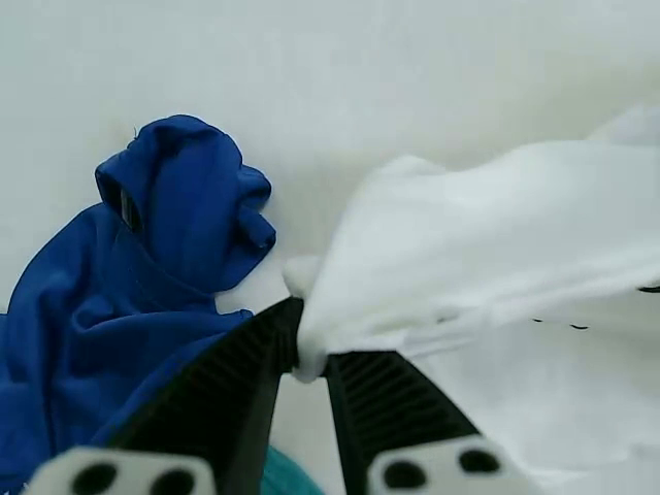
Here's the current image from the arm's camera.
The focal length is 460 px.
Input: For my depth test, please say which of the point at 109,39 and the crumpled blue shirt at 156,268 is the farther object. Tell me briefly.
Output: The point at 109,39 is more distant.
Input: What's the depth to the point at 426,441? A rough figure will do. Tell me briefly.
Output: Estimated at 80 mm.
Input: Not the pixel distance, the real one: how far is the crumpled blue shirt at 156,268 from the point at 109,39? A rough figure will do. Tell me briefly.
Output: Just about 155 mm.
